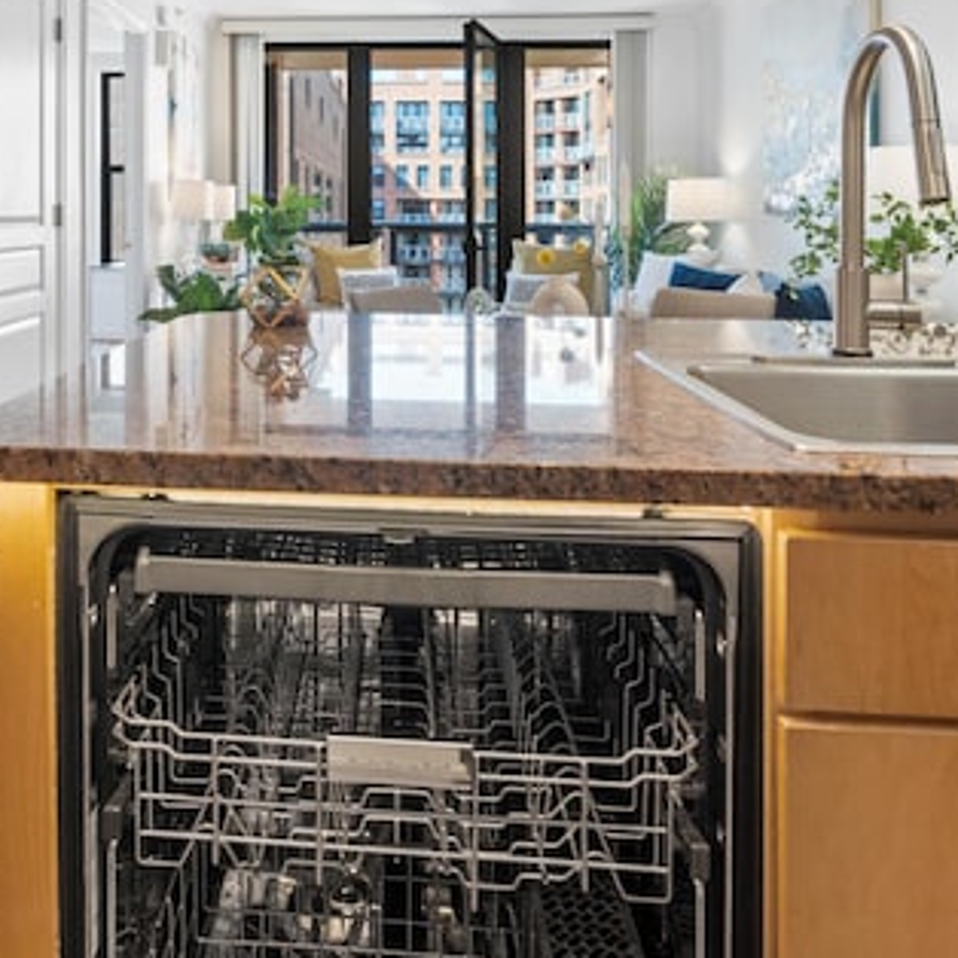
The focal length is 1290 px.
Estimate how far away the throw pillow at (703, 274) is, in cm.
569.1
